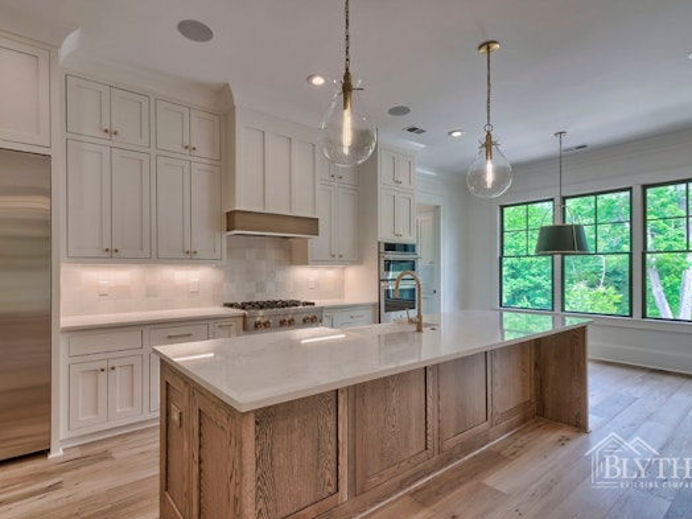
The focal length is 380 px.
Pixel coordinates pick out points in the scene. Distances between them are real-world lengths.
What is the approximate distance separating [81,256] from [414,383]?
264 centimetres

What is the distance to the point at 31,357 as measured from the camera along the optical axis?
241cm

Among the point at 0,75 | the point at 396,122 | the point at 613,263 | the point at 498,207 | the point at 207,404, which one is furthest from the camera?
the point at 498,207

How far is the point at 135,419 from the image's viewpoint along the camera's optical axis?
9.48ft

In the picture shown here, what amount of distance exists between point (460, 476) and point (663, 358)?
156 inches

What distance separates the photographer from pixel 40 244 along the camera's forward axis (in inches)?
96.7

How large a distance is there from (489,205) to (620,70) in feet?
10.8

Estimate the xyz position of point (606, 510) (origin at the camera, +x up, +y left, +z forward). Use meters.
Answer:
(-1.32, -1.36, 2.04)

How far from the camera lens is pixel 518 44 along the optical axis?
2.73 metres

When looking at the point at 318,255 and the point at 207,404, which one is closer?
the point at 207,404

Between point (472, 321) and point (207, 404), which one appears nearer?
point (207, 404)

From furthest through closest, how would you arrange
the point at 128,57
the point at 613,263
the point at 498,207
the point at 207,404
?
the point at 498,207
the point at 613,263
the point at 128,57
the point at 207,404

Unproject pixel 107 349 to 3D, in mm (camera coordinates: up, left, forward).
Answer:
(-669, 1779, 2757)

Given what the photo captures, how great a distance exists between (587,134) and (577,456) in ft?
12.1

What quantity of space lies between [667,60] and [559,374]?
102 inches

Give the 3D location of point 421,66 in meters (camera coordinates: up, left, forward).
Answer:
(1.54, -0.60, 3.04)

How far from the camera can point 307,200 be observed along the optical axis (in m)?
4.09

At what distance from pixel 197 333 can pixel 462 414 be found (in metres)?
2.17

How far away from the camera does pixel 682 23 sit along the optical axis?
2.54m

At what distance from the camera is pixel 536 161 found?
5.81m

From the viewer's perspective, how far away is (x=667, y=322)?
4.71 metres

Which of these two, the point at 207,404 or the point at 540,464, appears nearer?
the point at 207,404

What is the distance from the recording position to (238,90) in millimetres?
3399
